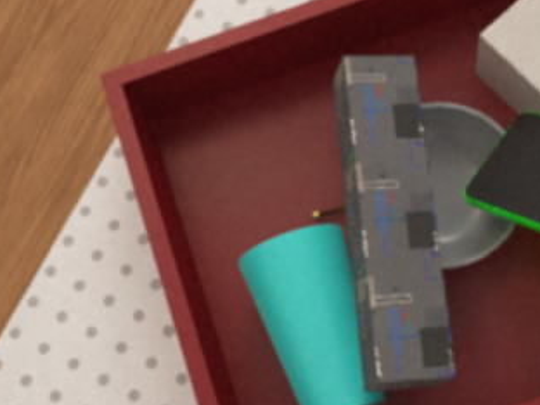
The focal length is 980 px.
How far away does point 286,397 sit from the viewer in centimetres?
65.0

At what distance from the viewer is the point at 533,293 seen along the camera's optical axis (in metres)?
0.64

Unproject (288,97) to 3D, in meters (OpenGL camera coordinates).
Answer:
(0.013, 0.075, -0.706)

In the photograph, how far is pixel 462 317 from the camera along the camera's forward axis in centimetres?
64.5

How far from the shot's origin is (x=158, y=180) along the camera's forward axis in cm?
65.7

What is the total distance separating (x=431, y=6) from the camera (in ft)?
2.23

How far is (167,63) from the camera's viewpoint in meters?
0.65

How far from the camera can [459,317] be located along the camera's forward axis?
2.116ft

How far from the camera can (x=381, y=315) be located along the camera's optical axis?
1.844 feet

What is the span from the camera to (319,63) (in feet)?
2.33
